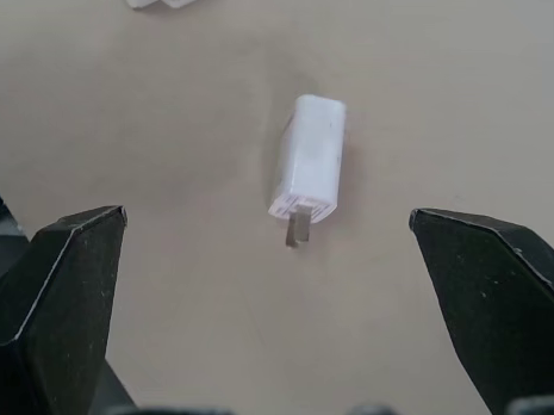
| measured depth of the charger at pixel column 315, row 159 | 0.19 m. |
| pixel column 61, row 323-to-pixel column 229, row 14 depth gap | 0.18 m. |
| closer to camera (pixel column 355, row 149 vs pixel column 523, row 274) | Pixel column 523, row 274. |
| depth to pixel column 541, row 339 | 0.07 m. |
| viewer distance to pixel column 47, row 315 | 0.06 m. |
| pixel column 211, row 4 camera range | 0.24 m. |
| distance the charger at pixel column 315, row 159 to pixel column 355, row 149 | 0.05 m. |
| distance from pixel column 47, row 315 to pixel column 229, row 14 | 0.21 m. |
